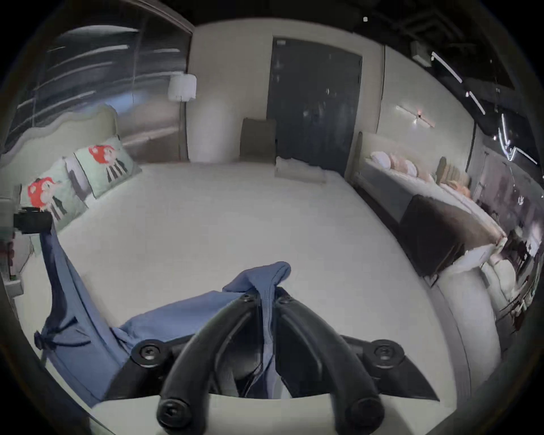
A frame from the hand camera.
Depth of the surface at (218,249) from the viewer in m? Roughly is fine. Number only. 0.4
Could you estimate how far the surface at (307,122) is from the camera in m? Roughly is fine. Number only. 2.2
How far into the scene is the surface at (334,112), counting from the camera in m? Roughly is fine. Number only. 2.1
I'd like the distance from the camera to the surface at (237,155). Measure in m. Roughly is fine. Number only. 2.5
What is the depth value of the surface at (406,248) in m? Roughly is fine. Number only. 1.2
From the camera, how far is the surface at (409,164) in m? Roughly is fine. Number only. 1.9
